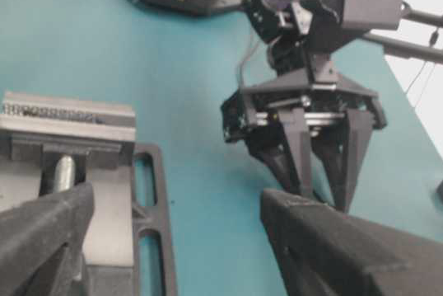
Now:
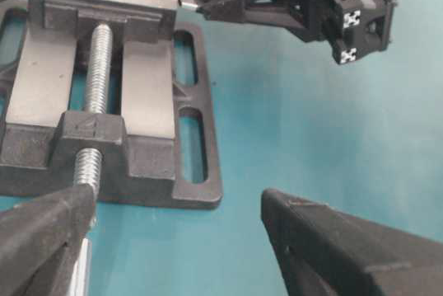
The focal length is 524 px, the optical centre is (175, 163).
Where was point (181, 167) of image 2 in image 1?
[140, 290]
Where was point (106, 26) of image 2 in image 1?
[69, 159]
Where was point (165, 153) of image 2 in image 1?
[124, 281]
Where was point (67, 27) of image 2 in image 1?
[32, 158]
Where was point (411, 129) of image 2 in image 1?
hidden
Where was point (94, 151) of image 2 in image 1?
hidden
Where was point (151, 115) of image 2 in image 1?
[111, 242]
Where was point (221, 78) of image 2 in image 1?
[179, 197]
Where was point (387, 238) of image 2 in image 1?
on the gripper
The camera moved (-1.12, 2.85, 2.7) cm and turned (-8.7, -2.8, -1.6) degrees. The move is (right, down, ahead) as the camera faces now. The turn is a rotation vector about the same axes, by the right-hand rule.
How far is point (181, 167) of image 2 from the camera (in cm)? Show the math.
Match in image 1: (140, 290)
Lens distortion: small
Without the rotation = (140, 290) rotated by (8.7, 2.8, 1.6) degrees = (164, 207)
Shift in y = 207 - 167 = 40 px
Pixels from centre = 207 - 163 = 44 px
Depth = (focal length * move down - pixels from centre * move ahead) / shift = (524 * 2.85 - 44 * 2.7) / 40 = (1493.4 - 118.8) / 40 = 1374.6 / 40 = 34.4 cm
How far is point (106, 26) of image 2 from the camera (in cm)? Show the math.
Match in image 1: (69, 159)
Lens distortion: small
Without the rotation = (69, 159) rotated by (8.7, 2.8, 1.6) degrees = (96, 76)
Shift in y = 76 - 26 = 50 px
Pixels from centre = 76 - 163 = -87 px
Depth = (focal length * move down - pixels from centre * move ahead) / shift = (524 * 2.85 - (-87) * 2.7) / 50 = (1493.4 - (-234.9)) / 50 = 1728.3 / 50 = 34.6 cm
